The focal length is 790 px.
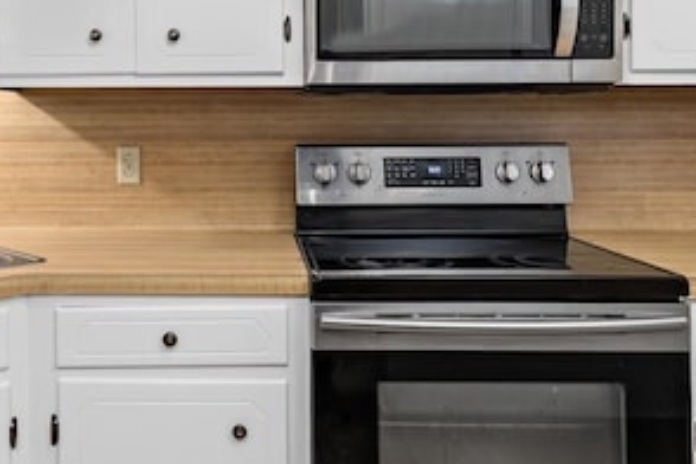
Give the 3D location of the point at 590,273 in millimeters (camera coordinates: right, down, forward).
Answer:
(487, 78, 1734)

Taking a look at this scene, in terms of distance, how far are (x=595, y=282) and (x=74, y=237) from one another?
1326mm

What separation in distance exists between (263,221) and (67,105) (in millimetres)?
667

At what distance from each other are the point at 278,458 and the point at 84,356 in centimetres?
46

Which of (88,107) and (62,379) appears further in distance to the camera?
(88,107)

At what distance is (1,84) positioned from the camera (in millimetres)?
1869

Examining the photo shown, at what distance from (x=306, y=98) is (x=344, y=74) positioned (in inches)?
14.9

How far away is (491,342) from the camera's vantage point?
1689mm

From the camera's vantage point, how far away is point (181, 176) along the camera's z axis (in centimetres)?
226

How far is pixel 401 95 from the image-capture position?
227 centimetres

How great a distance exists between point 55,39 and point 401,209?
1017 mm

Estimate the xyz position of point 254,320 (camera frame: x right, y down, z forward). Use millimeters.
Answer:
(-202, 183, 1677)

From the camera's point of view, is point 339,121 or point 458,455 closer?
point 458,455

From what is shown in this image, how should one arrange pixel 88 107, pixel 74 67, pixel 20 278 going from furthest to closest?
pixel 88 107 → pixel 74 67 → pixel 20 278

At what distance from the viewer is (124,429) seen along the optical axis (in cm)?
166

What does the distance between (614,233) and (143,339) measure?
4.53 feet

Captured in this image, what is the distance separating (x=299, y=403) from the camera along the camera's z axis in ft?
5.60

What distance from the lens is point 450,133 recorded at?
2.30 metres

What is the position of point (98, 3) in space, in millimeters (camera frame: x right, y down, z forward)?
(-619, -565, 1855)

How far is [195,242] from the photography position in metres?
2.04

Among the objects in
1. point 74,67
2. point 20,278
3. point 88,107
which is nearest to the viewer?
point 20,278

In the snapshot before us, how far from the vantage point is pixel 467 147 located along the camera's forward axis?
7.28 ft

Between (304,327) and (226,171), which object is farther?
(226,171)
